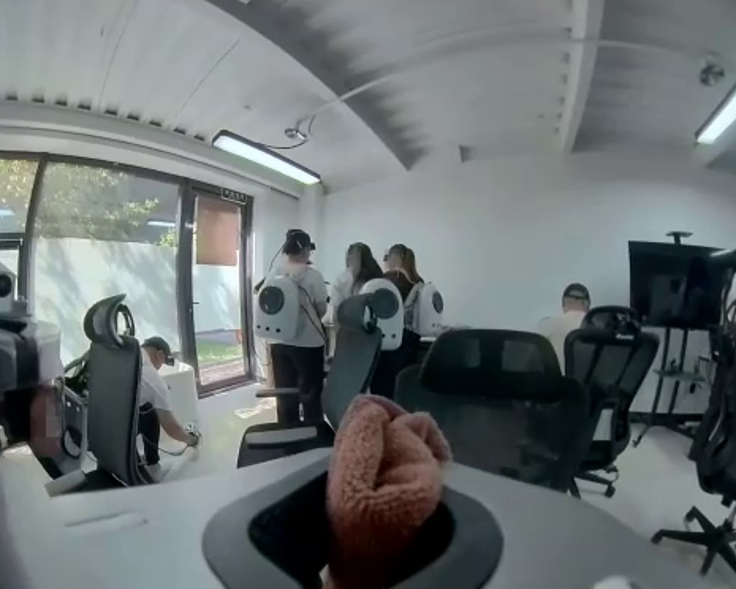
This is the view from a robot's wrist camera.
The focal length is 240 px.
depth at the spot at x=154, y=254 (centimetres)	215.3
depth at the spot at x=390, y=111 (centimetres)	205.1
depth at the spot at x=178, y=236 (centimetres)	237.8
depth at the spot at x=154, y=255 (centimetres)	215.2
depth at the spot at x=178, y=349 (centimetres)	229.7
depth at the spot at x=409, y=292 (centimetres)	194.2
